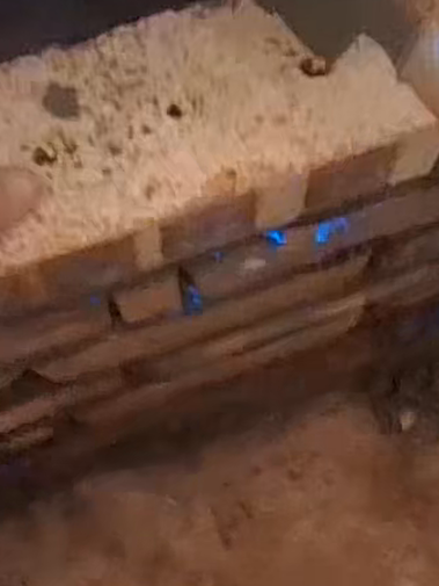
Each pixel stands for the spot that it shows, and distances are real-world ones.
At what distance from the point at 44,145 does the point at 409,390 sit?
0.435 metres

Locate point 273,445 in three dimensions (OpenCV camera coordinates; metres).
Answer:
(0.046, 0.129, 0.677)

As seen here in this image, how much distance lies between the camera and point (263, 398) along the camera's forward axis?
0.684 metres

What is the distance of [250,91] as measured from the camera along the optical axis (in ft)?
1.286

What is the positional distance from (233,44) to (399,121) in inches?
3.43

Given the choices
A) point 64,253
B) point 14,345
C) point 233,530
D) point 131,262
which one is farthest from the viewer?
point 233,530

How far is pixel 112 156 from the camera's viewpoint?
37.7 cm

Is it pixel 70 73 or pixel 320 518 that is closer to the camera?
pixel 70 73

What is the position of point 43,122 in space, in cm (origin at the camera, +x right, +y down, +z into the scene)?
(-8.3, -7.9, 38.4)

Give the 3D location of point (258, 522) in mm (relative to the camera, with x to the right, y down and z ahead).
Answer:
(33, 190, 656)

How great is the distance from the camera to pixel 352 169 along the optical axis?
15.67 inches

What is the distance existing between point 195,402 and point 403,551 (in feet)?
0.705

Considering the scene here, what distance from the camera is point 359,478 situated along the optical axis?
67.2 cm

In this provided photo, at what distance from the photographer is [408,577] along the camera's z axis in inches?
25.74

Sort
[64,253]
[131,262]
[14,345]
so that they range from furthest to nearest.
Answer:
[14,345], [131,262], [64,253]

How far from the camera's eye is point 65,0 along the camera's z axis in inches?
33.47

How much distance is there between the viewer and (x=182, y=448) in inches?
26.46

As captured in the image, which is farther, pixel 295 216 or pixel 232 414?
pixel 232 414

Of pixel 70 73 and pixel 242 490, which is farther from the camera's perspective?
pixel 242 490

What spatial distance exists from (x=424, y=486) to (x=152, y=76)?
443 millimetres

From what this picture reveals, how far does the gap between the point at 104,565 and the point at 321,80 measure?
425 millimetres

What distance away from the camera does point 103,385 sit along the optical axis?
1.885 feet

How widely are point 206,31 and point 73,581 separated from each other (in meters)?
0.437
